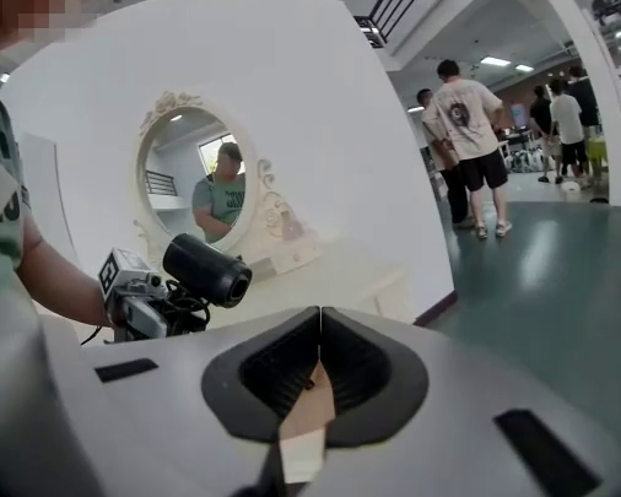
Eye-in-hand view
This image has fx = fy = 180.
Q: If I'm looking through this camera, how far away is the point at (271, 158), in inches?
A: The point at (271, 158) sits about 25.8 in away.
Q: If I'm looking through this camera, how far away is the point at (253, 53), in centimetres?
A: 53.1 cm from the camera.
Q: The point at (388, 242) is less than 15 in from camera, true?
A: No.
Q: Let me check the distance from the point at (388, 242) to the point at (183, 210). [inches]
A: It comes to 35.5 in.
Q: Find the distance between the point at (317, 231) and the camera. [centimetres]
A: Roughly 74.8 cm from the viewpoint.
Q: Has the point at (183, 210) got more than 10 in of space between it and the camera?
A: Yes.
